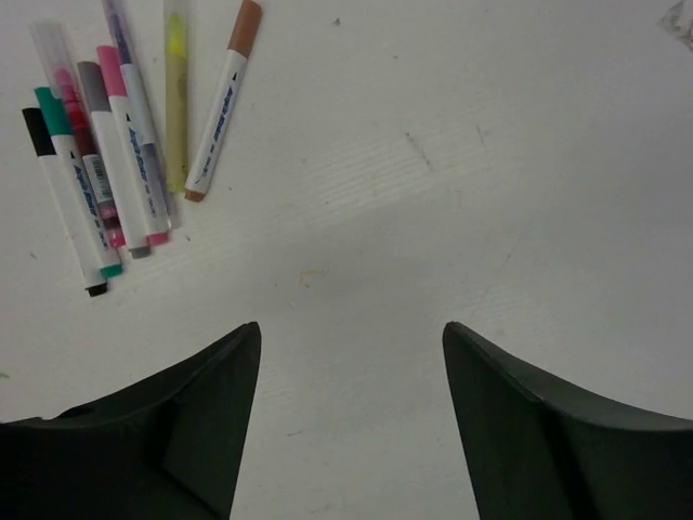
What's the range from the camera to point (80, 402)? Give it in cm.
29.0 centimeters
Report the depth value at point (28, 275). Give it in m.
0.280 meters
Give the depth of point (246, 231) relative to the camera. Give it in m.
0.271 meters
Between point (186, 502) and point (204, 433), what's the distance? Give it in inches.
0.5 inches
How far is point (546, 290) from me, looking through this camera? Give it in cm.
26.8 centimeters
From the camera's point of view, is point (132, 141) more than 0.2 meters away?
Yes
